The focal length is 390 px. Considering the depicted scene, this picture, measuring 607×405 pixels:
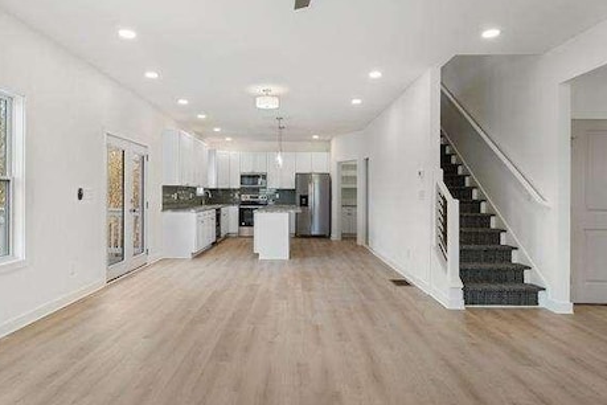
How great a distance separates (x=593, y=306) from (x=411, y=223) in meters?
2.22

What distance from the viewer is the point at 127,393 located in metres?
2.45

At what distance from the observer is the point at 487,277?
4808 millimetres

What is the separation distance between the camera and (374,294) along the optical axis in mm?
4963

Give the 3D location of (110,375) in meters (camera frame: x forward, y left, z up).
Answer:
(2.69, 1.35, -1.20)

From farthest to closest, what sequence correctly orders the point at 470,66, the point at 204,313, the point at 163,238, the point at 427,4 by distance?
1. the point at 163,238
2. the point at 470,66
3. the point at 204,313
4. the point at 427,4

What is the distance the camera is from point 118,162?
563 cm

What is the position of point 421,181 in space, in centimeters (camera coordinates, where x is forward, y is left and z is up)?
(512, -153, 28)

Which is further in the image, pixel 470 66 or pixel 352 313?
pixel 470 66

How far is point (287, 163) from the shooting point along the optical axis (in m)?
11.2

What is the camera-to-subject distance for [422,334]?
142 inches

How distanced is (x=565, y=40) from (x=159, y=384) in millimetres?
4883

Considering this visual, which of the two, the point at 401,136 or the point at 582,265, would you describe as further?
the point at 401,136

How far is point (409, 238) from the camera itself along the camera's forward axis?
5.80m

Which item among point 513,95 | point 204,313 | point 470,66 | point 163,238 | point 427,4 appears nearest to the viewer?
point 427,4

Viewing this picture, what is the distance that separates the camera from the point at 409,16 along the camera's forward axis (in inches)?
134

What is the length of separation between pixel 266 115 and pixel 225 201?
15.5 feet

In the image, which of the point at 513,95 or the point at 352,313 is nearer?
the point at 352,313

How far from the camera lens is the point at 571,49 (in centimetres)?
402

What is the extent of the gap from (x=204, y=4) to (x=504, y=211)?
452 centimetres

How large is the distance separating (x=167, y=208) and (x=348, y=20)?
5529mm

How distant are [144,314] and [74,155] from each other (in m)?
1.98

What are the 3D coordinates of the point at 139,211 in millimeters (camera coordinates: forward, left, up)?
(6411, 2758, -137)
